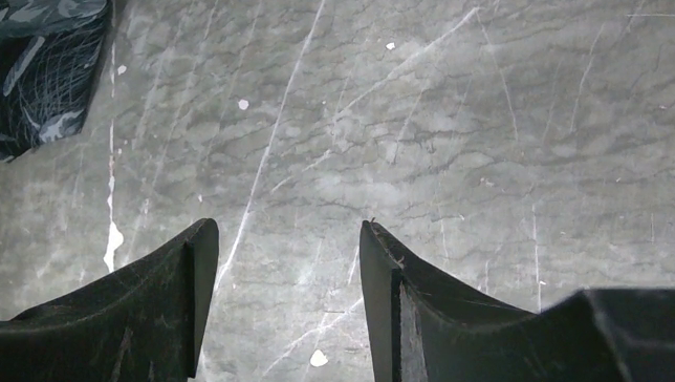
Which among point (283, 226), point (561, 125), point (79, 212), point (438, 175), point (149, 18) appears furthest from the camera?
point (79, 212)

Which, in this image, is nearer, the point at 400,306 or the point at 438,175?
the point at 400,306

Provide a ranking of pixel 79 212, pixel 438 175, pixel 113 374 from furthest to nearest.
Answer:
pixel 79 212 → pixel 438 175 → pixel 113 374

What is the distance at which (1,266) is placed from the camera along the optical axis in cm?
38.2

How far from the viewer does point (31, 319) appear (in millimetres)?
68

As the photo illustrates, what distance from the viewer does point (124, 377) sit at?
72 mm

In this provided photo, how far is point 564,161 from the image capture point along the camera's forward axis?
0.22m

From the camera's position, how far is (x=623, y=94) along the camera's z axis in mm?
209

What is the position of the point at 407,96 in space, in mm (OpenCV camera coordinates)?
(37, -51, 244)

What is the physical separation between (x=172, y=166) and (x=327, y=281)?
0.441 feet

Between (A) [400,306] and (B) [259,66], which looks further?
(B) [259,66]

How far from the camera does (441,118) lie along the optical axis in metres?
0.24

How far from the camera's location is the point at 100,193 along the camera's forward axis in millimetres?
333

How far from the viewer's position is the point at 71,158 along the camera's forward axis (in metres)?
0.34

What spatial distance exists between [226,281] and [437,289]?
22.5 cm

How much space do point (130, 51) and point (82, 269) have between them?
171 mm

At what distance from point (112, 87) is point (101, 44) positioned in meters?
0.03

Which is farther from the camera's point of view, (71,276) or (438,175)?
(71,276)

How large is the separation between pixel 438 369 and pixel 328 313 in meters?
0.21

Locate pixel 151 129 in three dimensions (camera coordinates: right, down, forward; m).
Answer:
(-0.132, -0.043, 0.312)

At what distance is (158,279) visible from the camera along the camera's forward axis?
92 millimetres

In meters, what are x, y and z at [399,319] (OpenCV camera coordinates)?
(0.012, 0.024, 0.088)

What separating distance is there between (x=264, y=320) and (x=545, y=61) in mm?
211
